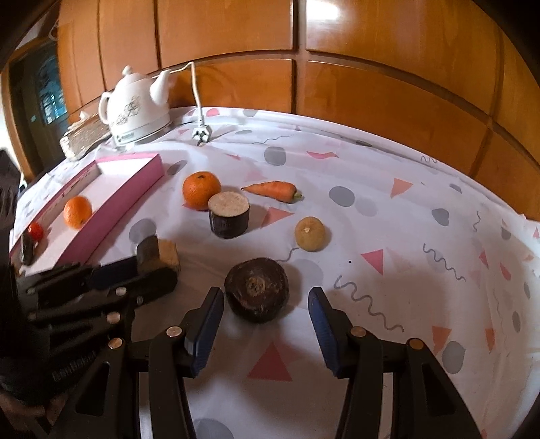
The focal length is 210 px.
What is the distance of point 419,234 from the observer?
18.4 cm

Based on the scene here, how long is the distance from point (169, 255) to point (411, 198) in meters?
0.264

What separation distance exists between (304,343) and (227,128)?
391mm

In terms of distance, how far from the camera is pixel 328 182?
0.237m

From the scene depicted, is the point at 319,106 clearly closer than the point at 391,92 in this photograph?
No

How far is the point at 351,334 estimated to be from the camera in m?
0.075

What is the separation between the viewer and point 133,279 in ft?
0.341

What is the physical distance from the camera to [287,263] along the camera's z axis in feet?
0.537

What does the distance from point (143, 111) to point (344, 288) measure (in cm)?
46.7

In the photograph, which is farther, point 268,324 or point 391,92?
point 391,92

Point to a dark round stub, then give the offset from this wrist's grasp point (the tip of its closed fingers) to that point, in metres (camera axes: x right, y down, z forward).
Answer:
(257,290), offset (-0.006, -0.003, -0.005)

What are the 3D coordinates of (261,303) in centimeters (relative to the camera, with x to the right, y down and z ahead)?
(-0.2, 4.0, 12.0)

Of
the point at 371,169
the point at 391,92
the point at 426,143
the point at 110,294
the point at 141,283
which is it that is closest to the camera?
the point at 110,294

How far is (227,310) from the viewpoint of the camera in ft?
0.440

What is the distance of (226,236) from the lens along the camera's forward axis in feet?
0.584

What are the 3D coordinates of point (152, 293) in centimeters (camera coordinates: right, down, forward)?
(-7.2, 3.7, 11.4)

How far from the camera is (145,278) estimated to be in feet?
0.362

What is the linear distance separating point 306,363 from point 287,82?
427mm

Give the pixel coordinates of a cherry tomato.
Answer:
(35,230)
